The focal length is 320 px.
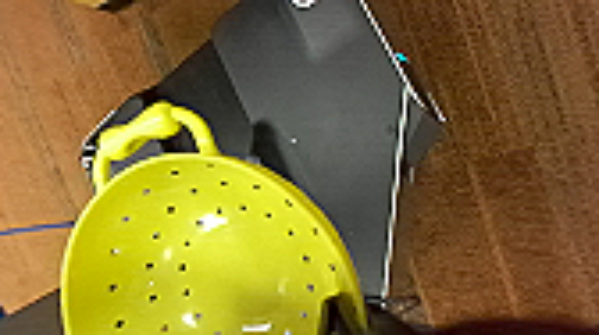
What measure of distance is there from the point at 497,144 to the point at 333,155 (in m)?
0.414

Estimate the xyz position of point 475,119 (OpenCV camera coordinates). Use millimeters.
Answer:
(368, -100, 669)

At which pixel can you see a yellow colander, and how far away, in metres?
[205, 258], 0.160 metres

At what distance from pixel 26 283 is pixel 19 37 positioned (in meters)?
0.980

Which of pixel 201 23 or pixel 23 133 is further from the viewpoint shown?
pixel 23 133

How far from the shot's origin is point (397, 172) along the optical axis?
43.3 cm

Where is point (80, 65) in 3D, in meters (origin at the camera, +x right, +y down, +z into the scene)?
(-0.695, -0.324, 1.022)

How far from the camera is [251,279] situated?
0.160 metres

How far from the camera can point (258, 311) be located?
15.5 centimetres

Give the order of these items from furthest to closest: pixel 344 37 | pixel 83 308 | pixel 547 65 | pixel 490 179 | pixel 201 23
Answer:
pixel 201 23 > pixel 490 179 > pixel 547 65 > pixel 344 37 > pixel 83 308

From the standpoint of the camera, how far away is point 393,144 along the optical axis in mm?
432

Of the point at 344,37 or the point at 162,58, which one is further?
the point at 162,58

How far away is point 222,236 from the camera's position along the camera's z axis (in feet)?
0.530

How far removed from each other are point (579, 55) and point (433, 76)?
0.812 feet

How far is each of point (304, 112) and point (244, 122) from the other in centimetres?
12.8

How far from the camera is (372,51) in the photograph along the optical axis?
1.402 feet

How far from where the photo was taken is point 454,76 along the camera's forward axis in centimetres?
66.2

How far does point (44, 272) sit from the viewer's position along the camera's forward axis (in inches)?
50.34
